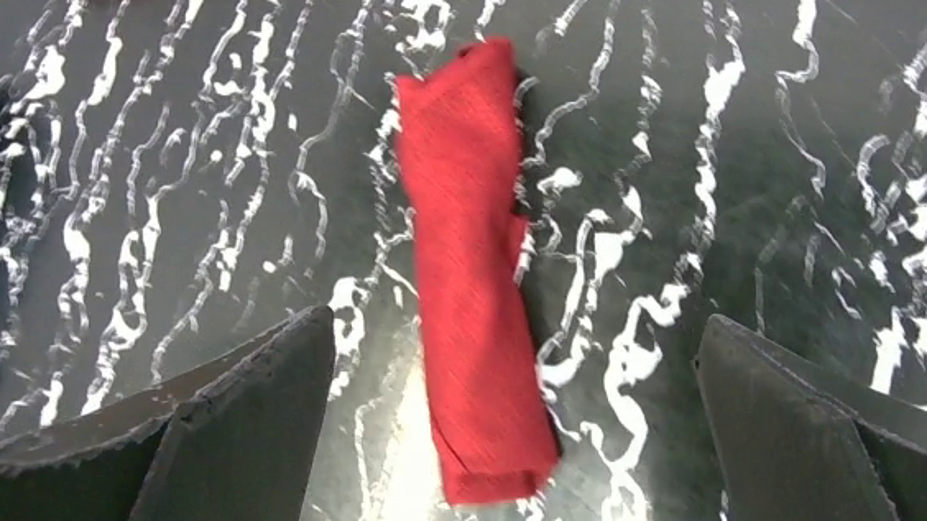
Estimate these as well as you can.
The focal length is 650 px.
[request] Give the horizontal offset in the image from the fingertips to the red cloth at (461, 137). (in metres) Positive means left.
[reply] 0.026
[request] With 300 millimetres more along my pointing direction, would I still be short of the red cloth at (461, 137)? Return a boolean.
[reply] False
